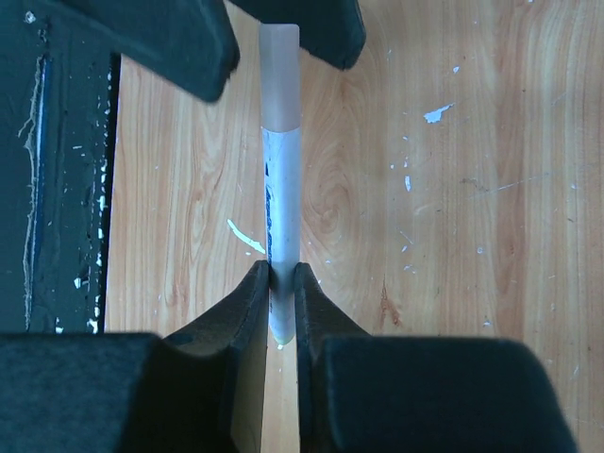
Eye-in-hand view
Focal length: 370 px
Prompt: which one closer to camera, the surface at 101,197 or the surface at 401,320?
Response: surface at 401,320

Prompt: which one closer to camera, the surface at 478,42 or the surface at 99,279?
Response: surface at 478,42

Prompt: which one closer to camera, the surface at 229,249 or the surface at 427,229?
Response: surface at 427,229

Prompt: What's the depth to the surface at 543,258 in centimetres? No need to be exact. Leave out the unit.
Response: 19

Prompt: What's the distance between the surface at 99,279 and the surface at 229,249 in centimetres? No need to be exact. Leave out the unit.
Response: 11

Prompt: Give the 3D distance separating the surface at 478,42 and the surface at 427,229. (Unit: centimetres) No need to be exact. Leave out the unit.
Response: 11

